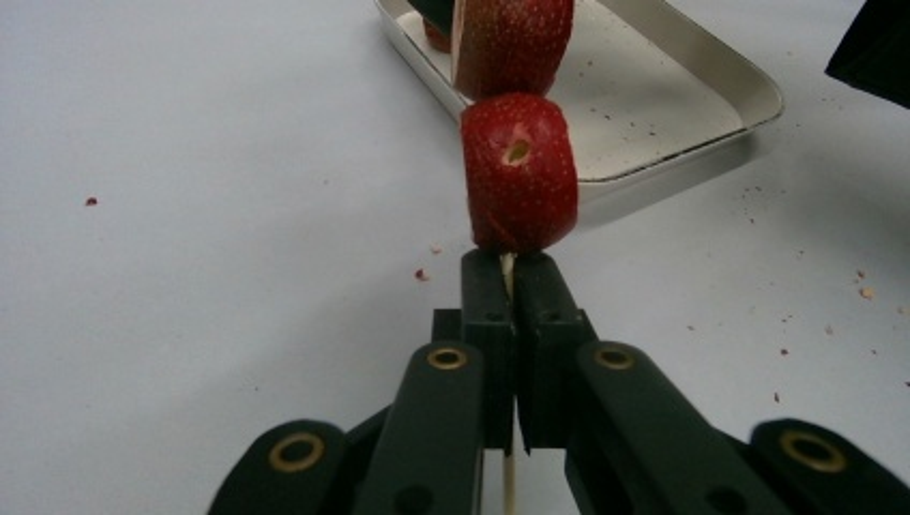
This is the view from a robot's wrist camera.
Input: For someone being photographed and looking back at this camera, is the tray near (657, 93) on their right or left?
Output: left
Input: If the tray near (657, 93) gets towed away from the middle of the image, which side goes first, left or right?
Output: right
